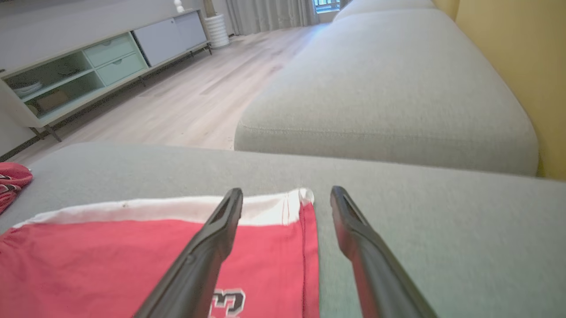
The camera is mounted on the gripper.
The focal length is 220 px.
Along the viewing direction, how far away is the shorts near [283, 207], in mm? The distance from the camera to the shorts near [283, 207] is 208 mm.
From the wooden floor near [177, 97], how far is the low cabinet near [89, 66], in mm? A straight line from the wooden floor near [177, 97] to the low cabinet near [89, 66] would be 695 mm long.
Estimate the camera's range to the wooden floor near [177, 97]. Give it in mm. The wooden floor near [177, 97] lies at roughly 1739 mm from the camera.
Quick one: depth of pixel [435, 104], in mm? Seen from the camera, pixel [435, 104] lies at a depth of 359 mm.
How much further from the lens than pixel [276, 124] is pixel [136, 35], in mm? Measured from the camera, pixel [136, 35] sits behind pixel [276, 124] by 1421 mm.
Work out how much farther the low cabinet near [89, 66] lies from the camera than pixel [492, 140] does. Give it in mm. The extra depth of the low cabinet near [89, 66] over pixel [492, 140] is 1306 mm.
